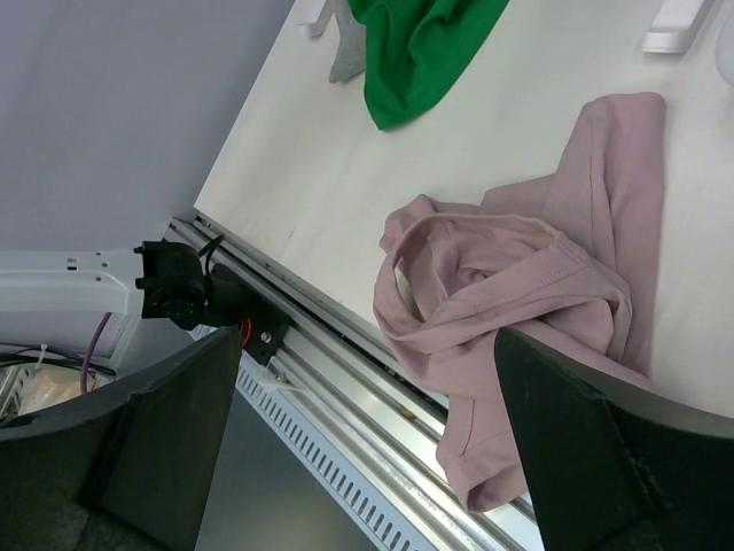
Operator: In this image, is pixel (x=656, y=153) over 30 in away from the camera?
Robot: no
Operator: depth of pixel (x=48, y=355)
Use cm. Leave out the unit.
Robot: 75.2
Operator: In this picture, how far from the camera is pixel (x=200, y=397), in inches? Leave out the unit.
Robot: 4.6
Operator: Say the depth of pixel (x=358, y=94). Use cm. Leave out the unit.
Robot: 59.1
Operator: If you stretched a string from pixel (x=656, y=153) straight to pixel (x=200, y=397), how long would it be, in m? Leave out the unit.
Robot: 0.376
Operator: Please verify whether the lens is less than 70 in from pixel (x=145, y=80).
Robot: yes
